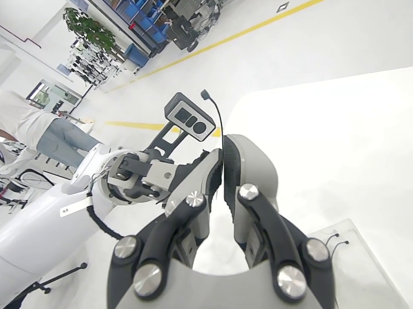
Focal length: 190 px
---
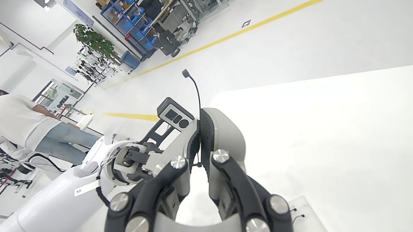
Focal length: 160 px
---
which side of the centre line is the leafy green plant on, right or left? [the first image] left
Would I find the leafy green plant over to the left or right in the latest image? left
